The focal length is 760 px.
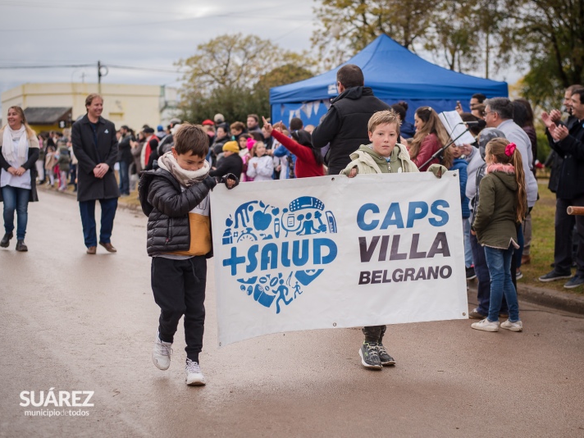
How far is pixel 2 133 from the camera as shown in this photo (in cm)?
1151

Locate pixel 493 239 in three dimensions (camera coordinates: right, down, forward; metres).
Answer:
(1.90, 0.20, 7.17)

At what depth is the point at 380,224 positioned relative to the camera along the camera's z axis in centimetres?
576

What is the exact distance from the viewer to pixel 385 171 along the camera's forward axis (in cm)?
593

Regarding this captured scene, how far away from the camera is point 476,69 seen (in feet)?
104

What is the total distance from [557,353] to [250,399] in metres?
2.85

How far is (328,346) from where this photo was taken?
6.48 meters

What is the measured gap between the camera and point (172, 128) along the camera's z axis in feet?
61.2

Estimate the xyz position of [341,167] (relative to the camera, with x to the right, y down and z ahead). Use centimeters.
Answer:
(47, -48, 721)

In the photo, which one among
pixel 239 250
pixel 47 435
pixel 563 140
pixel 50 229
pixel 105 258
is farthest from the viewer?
pixel 50 229

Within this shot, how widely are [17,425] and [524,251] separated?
757 cm

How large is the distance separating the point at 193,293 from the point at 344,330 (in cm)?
210

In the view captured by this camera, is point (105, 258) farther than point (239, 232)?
Yes

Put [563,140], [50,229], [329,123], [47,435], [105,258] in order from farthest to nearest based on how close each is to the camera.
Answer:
[50,229] > [105,258] > [563,140] > [329,123] > [47,435]

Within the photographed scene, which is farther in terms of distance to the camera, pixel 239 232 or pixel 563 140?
pixel 563 140

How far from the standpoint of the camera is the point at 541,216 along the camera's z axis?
1517 cm

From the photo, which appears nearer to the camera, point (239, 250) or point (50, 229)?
point (239, 250)

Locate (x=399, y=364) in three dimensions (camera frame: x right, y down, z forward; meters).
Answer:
(0.84, 1.14, 5.95)

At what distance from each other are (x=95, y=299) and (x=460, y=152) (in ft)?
14.2

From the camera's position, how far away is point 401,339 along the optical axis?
22.2 feet

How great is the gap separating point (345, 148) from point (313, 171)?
186 cm

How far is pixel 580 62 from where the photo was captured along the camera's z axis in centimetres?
2293

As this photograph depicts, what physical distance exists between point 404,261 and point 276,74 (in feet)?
165
